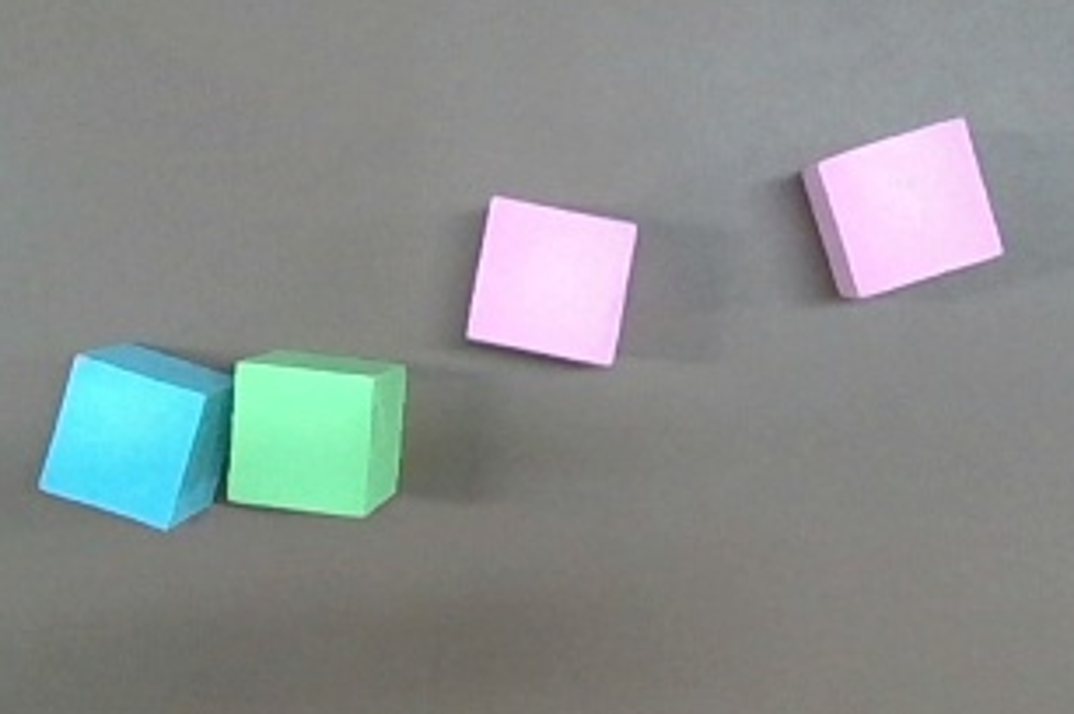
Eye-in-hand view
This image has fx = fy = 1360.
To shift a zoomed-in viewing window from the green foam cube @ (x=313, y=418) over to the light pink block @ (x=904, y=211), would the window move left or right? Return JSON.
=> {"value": "right"}
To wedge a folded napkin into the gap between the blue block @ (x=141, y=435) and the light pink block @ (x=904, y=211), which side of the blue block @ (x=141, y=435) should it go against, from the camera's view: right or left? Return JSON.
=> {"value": "right"}
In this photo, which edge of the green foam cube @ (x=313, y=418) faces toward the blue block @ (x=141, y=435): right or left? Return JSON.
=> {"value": "left"}
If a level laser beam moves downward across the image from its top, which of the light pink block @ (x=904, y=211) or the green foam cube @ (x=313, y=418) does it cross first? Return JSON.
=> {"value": "the light pink block"}
